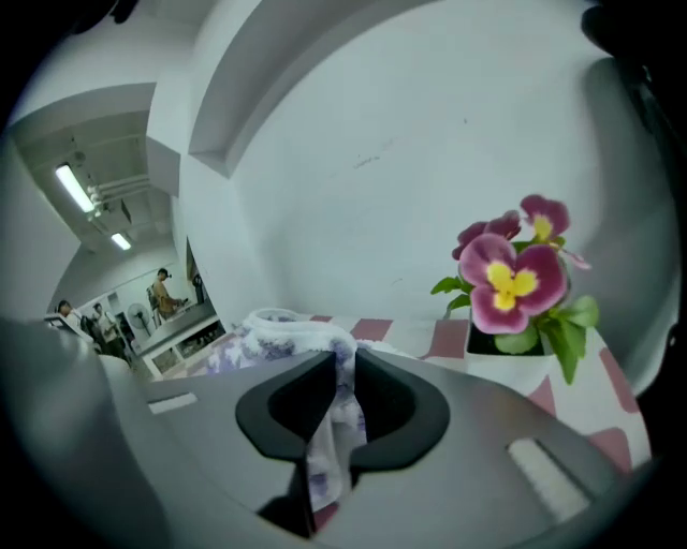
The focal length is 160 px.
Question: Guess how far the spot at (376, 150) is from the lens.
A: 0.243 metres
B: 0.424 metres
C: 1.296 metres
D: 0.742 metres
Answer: A: 0.243 metres

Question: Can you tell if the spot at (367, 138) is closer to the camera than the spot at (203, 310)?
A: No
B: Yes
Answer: B: Yes

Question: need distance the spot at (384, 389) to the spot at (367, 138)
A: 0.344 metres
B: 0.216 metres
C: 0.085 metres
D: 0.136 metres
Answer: A: 0.344 metres

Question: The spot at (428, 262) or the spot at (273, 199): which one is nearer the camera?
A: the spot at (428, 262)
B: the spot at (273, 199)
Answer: A: the spot at (428, 262)

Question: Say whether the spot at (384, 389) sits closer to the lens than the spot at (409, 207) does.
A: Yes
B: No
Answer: A: Yes

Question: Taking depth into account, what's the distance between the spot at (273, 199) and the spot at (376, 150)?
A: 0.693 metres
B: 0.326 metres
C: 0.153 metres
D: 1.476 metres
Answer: B: 0.326 metres

